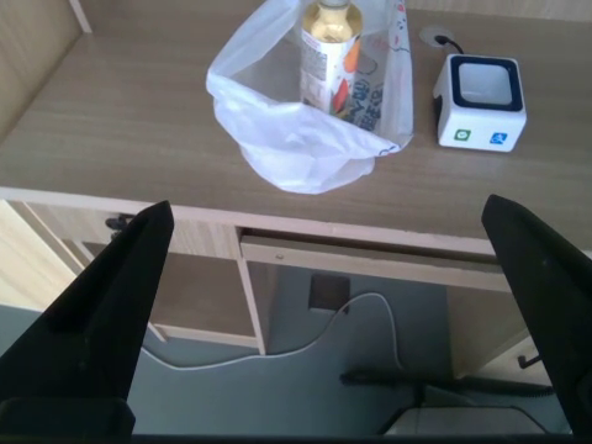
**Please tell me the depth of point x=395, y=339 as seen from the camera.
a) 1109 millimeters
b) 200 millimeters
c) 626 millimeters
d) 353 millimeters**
a

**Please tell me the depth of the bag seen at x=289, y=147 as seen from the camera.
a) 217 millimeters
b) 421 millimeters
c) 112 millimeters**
b

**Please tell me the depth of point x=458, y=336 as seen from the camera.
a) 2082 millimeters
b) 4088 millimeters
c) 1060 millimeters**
c

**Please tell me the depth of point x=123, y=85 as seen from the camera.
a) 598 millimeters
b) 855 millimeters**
a

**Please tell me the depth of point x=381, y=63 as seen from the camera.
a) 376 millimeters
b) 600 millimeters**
b

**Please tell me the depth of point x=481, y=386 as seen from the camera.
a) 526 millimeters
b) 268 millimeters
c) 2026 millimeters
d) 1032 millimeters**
d

